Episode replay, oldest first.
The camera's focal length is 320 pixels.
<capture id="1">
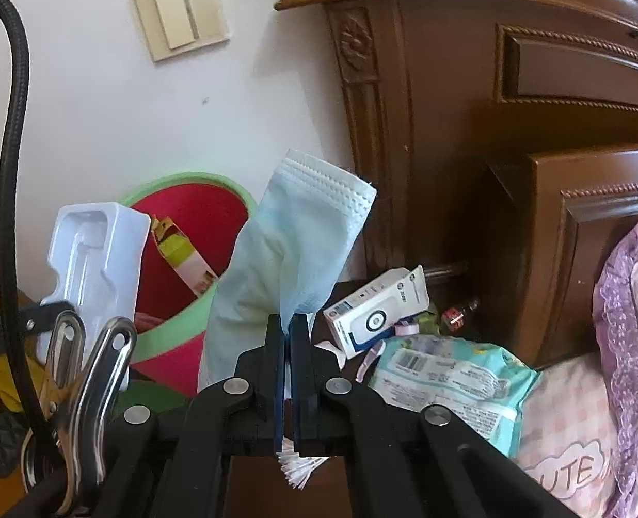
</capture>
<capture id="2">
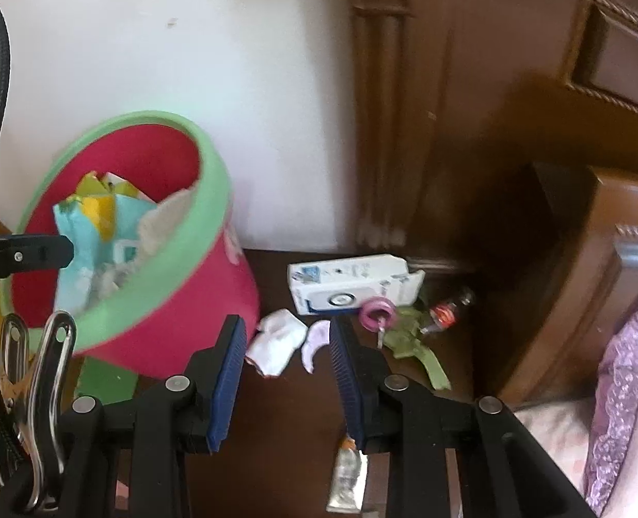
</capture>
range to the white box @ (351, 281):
35.2 centimeters
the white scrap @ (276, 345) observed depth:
36.3 centimeters
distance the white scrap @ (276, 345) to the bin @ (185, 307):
16.4 centimeters
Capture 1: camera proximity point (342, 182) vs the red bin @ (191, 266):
Point (342, 182)
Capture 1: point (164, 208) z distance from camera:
37.4 centimeters
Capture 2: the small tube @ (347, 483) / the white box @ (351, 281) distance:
23.6 centimeters
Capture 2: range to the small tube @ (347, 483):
29.5 centimeters
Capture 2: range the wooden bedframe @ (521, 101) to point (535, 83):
2.1 centimeters
